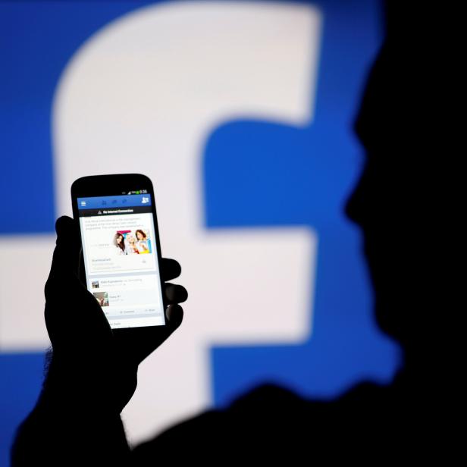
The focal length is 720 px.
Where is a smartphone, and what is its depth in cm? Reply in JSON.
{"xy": [121, 248], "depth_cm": 59.0}
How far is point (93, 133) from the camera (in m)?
0.68
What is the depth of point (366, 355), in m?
0.72
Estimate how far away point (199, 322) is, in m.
0.70
